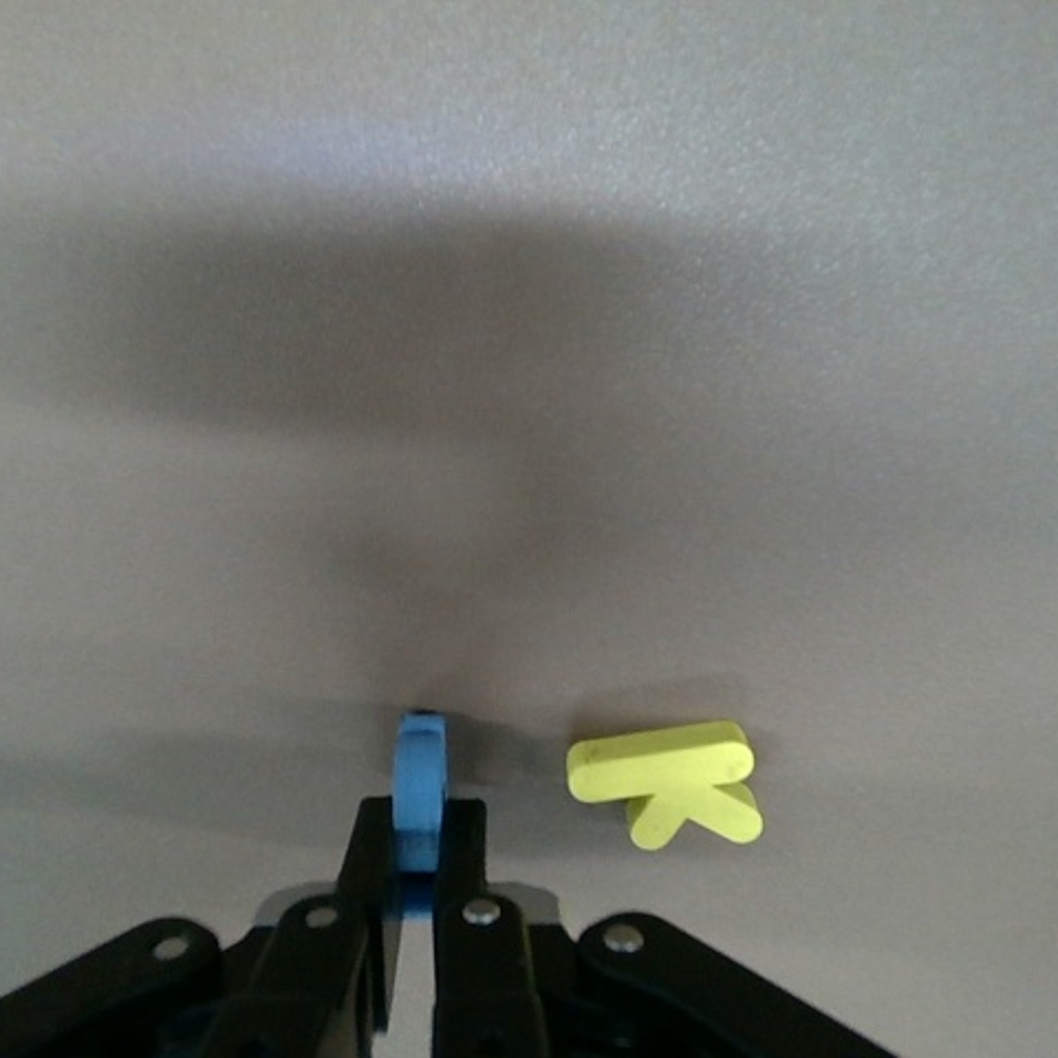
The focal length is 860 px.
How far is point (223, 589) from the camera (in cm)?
15.3
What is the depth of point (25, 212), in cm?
13.5
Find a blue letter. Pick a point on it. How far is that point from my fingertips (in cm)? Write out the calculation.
Where the fingertips would meet: pixel (423, 843), depth: about 16.4 cm
Blue letter: pixel (422, 772), depth: about 14.4 cm
Forward = object depth - fingertip depth = 14.4 - 16.4 = -2.0 cm
Right of the fingertips: about 0.1 cm
Down from the fingertips: about -1.9 cm
Distance = sqrt(forward^2 + right^2 + down^2) = sqrt((-2.0)^2 + 0.1^2 + (-1.9)^2) = 2.8 cm
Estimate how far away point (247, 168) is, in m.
0.13
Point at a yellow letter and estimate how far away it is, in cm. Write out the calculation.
Pixel: (662, 785)
Opposite edges: (572, 793), (746, 781)
Apparent span = sqrt((746 - 572)^2 + (793 - 781)^2) = 174 px
Physical span: about 3.1 cm
Distance = focal length * physical span / apparent span = 860 * 3.1 / 174 = 15.3 cm
